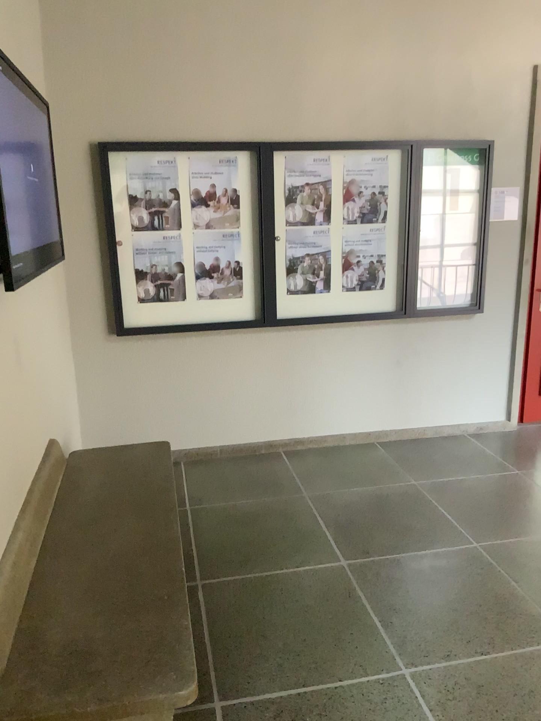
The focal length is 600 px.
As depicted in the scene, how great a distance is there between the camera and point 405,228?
390 centimetres

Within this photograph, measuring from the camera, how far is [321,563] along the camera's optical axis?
2807mm

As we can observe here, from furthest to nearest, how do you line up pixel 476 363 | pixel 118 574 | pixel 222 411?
pixel 476 363 > pixel 222 411 > pixel 118 574

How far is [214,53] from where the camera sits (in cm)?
348

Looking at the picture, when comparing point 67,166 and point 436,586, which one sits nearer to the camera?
point 436,586

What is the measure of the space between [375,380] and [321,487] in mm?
961

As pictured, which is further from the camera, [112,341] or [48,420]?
[112,341]

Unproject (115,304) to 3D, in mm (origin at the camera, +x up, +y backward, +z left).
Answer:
(296, -3672, 940)

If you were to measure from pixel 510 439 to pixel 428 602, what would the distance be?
201 centimetres

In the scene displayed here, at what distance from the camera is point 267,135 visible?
12.0 ft

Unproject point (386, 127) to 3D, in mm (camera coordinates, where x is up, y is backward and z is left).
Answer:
(1421, -3781, -734)

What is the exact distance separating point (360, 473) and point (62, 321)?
1999 mm

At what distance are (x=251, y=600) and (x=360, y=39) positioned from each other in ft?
10.5

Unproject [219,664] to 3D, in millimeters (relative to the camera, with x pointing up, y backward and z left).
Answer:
(-1137, -2189, 180)

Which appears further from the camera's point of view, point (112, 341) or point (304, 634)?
point (112, 341)

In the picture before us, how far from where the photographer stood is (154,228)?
11.9ft

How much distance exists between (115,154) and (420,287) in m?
2.10

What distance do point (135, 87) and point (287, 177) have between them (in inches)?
40.2

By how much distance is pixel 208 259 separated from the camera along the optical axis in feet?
12.3

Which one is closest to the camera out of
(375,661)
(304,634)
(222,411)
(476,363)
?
(375,661)

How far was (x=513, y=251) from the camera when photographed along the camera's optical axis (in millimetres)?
4133

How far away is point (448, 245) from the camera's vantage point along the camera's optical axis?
4043 mm

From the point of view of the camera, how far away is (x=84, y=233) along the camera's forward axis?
3551mm
